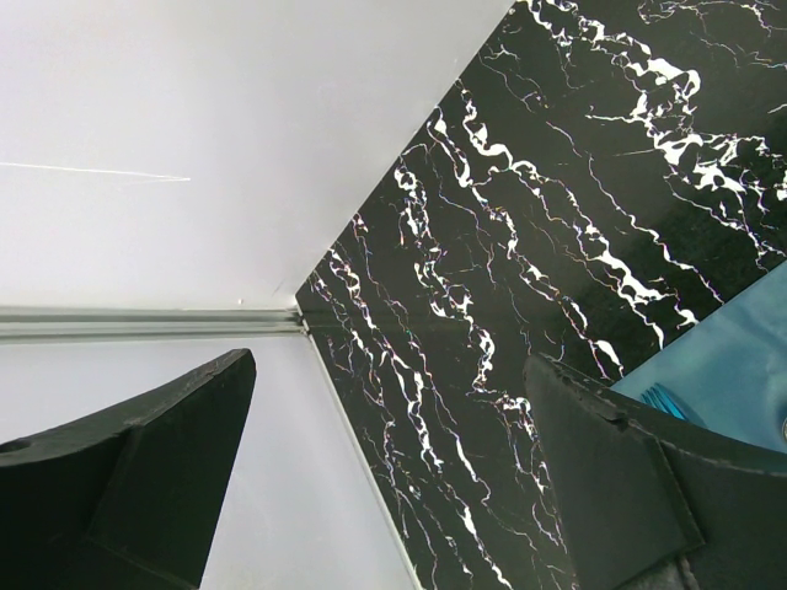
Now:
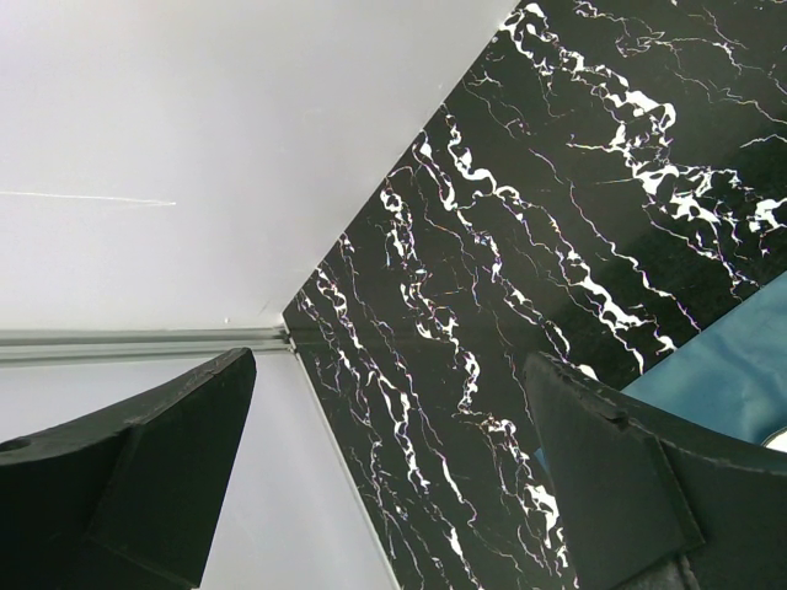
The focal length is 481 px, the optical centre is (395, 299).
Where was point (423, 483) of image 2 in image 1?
[437, 462]
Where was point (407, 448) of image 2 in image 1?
[420, 427]
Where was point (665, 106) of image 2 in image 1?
[689, 73]
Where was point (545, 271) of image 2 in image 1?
[562, 246]
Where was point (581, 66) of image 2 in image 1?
[601, 35]
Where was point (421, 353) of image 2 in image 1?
[435, 332]
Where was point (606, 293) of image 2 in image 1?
[625, 267]
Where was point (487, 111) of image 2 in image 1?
[504, 85]
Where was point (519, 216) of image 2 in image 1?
[536, 191]
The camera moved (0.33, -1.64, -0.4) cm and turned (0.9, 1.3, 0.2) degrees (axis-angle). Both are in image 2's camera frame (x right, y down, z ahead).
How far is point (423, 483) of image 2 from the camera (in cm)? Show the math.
Same point in image 1: (437, 462)
Lens distortion: small
Without the rotation = (437, 462) rotated by (-0.9, -1.3, -0.2) degrees = (427, 470)
Shift in y = 470 − 483 = -13 px
Pixels from centre = 470 − 299 = 171 px
Depth = (focal length × move down − pixels from centre × move ahead) ÷ shift = (481 × (-1.64) − 171 × (-0.4)) ÷ (-13) = (-788.84 − (-68.4)) ÷ (-13) = -720.44 ÷ (-13) = 55.4 cm
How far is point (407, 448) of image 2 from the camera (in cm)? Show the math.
Same point in image 1: (420, 427)
Lens distortion: small
Without the rotation = (420, 427) rotated by (-0.9, -1.3, -0.2) degrees = (410, 435)
Shift in y = 435 − 448 = -13 px
Pixels from centre = 435 − 299 = 136 px
Depth = (focal length × move down − pixels from centre × move ahead) ÷ shift = (481 × (-1.64) − 136 × (-0.4)) ÷ (-13) = (-788.84 − (-54.4)) ÷ (-13) = -734.44 ÷ (-13) = 56.5 cm
